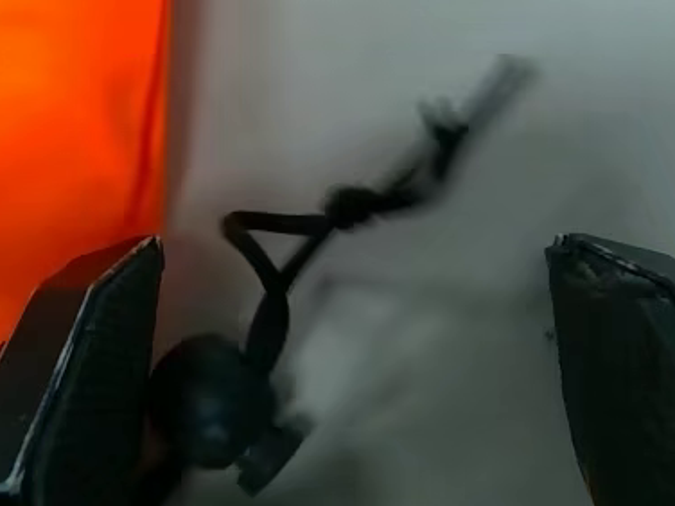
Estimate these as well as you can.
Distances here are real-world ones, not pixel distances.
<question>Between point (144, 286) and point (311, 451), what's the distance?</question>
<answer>3.3 cm</answer>
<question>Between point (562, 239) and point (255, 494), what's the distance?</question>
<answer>5.6 cm</answer>
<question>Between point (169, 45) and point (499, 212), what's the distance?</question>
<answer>6.3 cm</answer>
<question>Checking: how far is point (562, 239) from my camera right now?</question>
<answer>10.4 cm</answer>
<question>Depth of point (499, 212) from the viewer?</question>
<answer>10.8 cm</answer>
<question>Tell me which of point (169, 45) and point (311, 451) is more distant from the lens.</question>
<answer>Point (169, 45)</answer>
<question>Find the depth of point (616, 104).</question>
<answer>11.4 cm</answer>
